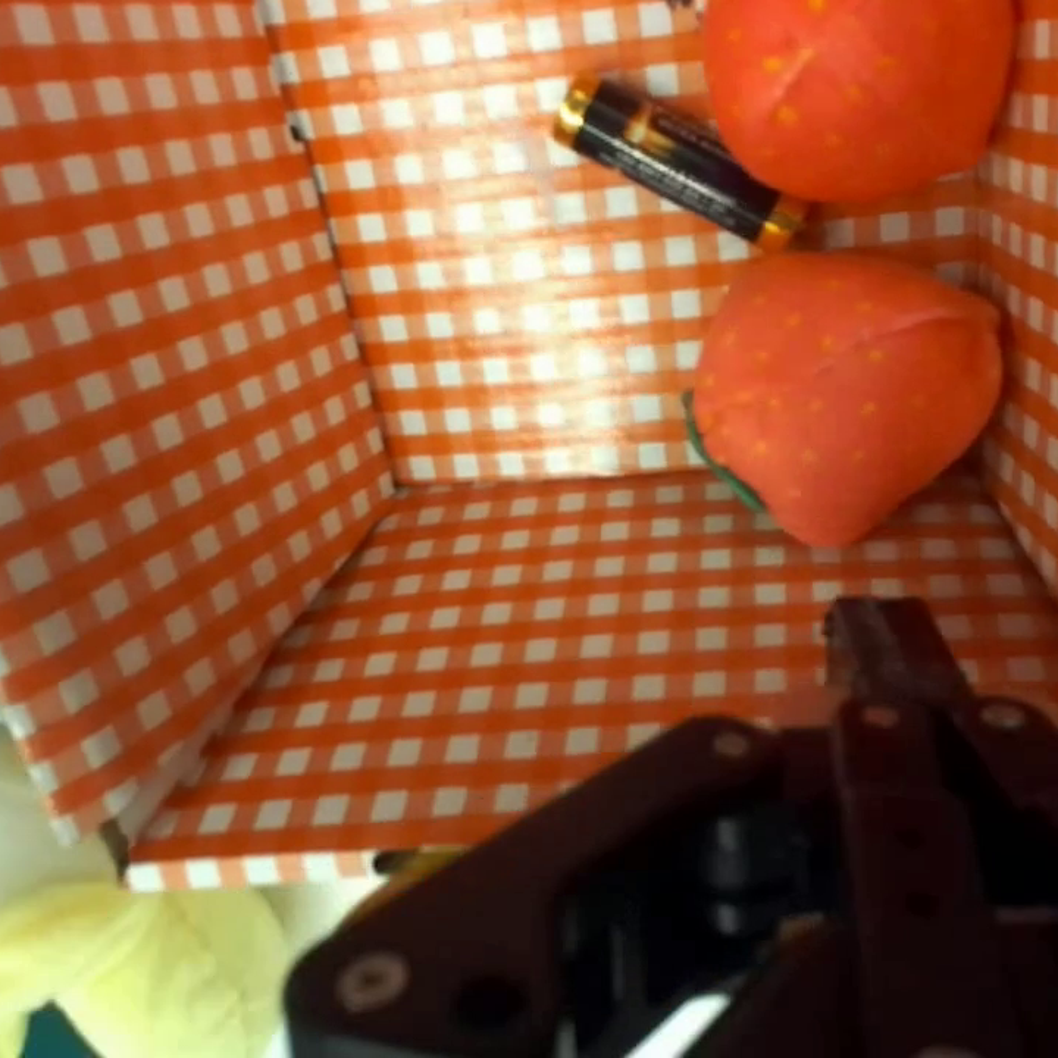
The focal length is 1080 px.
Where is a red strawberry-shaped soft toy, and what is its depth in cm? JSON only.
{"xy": [845, 388], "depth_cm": 19.1}
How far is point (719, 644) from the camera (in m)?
0.20
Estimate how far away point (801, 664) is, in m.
0.20
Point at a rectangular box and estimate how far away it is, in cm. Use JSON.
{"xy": [83, 338], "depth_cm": 17.3}
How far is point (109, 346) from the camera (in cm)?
17.8
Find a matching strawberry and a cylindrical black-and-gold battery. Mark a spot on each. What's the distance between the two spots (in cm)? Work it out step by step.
Matching strawberry: at (861, 93), depth ≈ 17.7 cm
Cylindrical black-and-gold battery: at (673, 159), depth ≈ 20.5 cm
Offset in the image plane ≈ 3.1 cm
Depth offset = 20.5 − 17.7 = 2.8 cm
Total distance = √(offset in the image plane² + depth offset²) = √(3.1² + 2.8²) = 4.2 cm
